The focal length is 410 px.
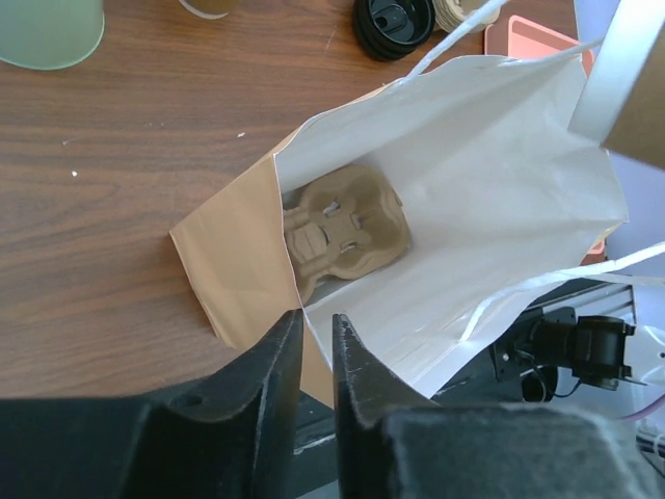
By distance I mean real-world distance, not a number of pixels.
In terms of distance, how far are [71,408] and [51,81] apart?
0.397 m

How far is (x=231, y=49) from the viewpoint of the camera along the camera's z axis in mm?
405

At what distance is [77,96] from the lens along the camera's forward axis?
33.8cm

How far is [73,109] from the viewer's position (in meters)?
0.336

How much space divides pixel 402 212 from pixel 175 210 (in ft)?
0.733

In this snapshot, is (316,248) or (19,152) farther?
(316,248)

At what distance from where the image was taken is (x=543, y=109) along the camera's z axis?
26.8 cm

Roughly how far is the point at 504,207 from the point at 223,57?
0.304m

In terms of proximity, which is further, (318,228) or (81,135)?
(318,228)

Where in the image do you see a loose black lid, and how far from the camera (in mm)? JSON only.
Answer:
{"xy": [393, 23], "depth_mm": 465}

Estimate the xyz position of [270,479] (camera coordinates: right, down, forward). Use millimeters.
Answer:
(-13, 42, 74)

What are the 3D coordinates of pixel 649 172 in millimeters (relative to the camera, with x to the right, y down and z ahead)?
(550, -143, 708)

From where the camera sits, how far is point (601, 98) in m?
0.113

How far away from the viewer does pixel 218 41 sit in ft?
1.308

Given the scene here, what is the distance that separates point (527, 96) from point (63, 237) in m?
0.369

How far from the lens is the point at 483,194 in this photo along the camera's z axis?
1.098 feet

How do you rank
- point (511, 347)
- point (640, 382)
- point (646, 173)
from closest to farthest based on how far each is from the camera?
point (640, 382)
point (511, 347)
point (646, 173)

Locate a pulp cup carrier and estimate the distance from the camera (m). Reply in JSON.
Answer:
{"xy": [343, 229], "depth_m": 0.444}

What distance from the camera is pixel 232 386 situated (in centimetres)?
8.0
